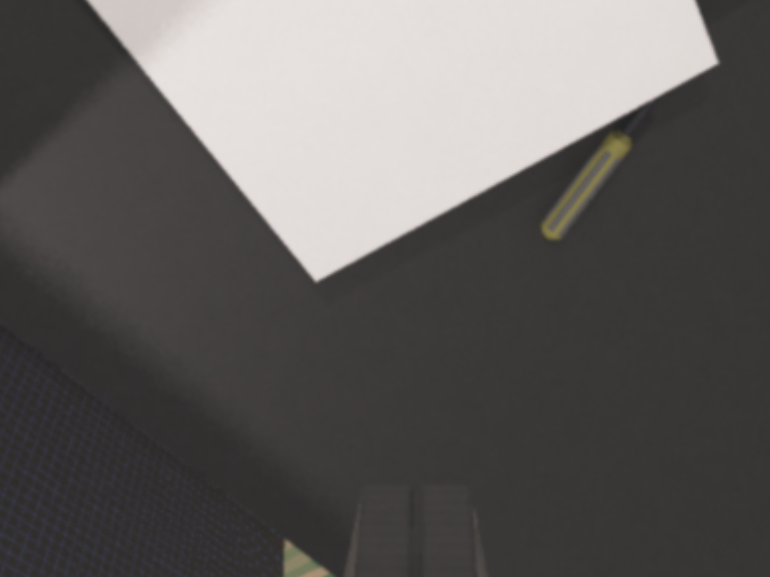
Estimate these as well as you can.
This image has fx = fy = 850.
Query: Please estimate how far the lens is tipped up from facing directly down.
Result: 36°
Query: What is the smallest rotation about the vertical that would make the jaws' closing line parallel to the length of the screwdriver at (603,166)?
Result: 60°
